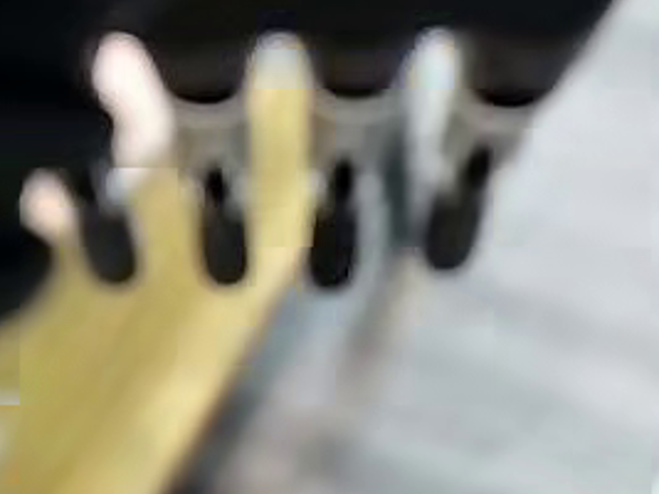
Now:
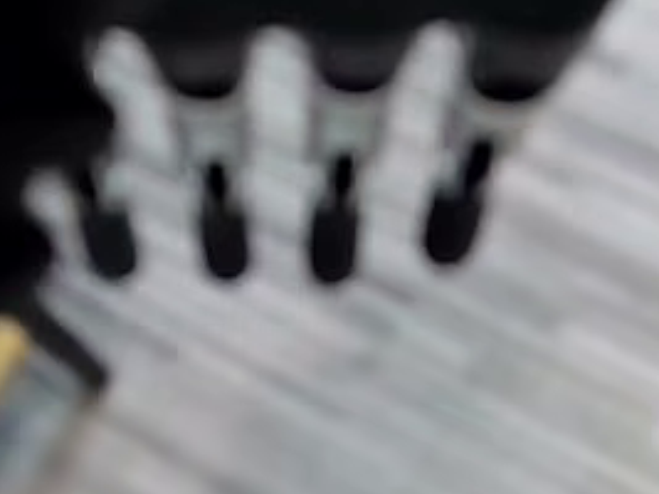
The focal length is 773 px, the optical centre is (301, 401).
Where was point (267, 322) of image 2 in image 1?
[608, 141]
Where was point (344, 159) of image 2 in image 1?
on the gripper
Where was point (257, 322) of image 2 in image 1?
[594, 143]
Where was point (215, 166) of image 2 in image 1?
on the gripper
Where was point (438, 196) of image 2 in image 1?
on the gripper
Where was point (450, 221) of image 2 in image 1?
on the gripper
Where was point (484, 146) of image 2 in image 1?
on the gripper
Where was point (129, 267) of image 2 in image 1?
on the gripper
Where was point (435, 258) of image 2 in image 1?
on the gripper
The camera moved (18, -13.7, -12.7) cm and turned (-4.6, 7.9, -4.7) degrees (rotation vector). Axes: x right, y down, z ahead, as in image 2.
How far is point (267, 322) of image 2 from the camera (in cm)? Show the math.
In image 1: (608, 141)
Lens distortion: small
Without the rotation = (608, 141) rotated by (4.6, -7.9, 4.7) degrees = (519, 105)
Disparity in x = 519 - 267 = 252 px
Pixels from centre = 519 - 301 = 218 px
Depth = (focal length · move right - pixels from centre · move ahead) / disparity = (773 · 18 - 218 · (-12.7)) / 252 = (13914 - (-2768.6)) / 252 = 16682.6 / 252 = 66.2 cm
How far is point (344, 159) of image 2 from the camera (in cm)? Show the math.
In image 1: it moves with the camera, so can't triangulate
Depth ≈ 15.0 cm
